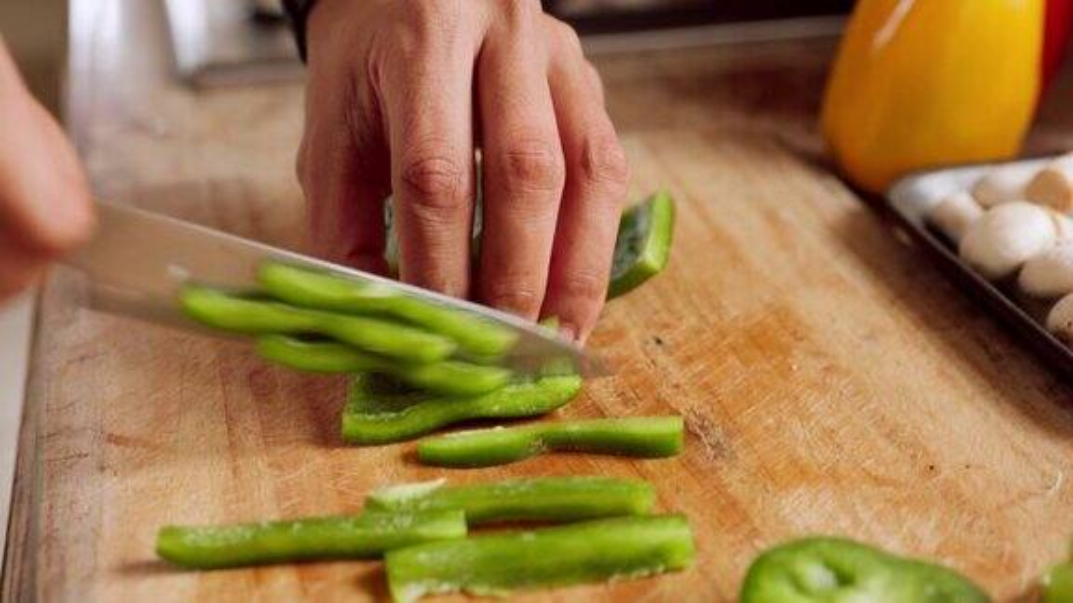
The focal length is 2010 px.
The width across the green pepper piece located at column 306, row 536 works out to 0.011 m.
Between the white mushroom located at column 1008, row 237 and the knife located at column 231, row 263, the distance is 0.270 m.
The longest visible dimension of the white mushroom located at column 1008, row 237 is 0.037 m.
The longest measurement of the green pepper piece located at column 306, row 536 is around 0.086 m.
